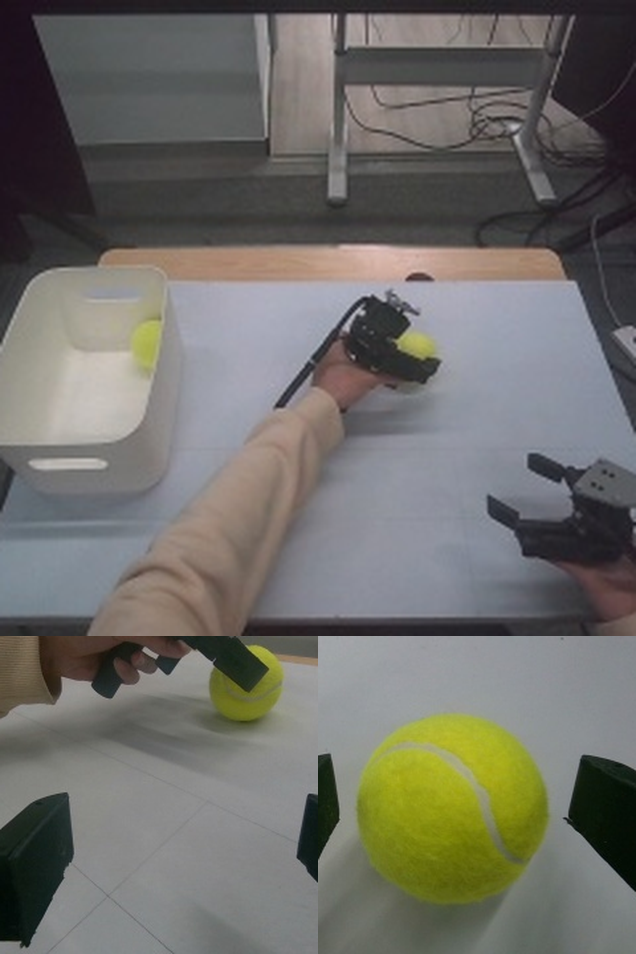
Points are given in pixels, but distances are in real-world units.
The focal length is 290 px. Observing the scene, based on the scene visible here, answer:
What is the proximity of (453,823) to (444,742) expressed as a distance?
0.022 meters

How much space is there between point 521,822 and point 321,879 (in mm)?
85

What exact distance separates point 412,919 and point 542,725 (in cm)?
13.0

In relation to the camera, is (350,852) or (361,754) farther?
(361,754)

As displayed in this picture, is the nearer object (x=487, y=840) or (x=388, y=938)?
(x=487, y=840)

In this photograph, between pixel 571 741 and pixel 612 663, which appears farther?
pixel 612 663

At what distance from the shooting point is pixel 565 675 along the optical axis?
0.672ft

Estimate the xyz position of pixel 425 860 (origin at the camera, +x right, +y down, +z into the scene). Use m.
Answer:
(-0.014, 0.018, 0.076)

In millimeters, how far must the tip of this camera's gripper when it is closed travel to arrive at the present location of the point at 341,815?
55

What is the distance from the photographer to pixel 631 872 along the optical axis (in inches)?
3.29

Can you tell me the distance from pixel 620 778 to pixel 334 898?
0.109 metres

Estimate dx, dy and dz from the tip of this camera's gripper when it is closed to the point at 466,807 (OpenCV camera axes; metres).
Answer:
(0.008, 0.008, -0.033)

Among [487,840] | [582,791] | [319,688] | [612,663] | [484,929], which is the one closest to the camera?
[487,840]

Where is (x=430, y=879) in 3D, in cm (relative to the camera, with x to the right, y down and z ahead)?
(-1.3, 2.4, 7.9)

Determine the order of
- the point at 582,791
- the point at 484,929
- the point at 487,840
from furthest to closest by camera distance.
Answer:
the point at 484,929 → the point at 582,791 → the point at 487,840

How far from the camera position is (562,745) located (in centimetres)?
17.6

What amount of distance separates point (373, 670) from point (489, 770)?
0.414 feet

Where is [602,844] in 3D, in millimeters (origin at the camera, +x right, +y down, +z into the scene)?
(37, 15, 93)

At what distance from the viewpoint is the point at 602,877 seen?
5.73 inches

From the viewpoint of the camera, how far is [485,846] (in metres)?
0.077

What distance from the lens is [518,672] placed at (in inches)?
7.66

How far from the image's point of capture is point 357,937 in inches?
4.15

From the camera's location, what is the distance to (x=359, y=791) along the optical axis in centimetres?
8.6

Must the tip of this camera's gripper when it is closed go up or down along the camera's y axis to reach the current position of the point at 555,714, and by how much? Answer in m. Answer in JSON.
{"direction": "up", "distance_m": 0.045}

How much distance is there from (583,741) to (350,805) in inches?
5.43

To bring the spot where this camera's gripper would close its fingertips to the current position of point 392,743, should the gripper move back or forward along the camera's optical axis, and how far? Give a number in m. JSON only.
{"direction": "back", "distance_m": 0.025}

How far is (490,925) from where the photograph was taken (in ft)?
0.400
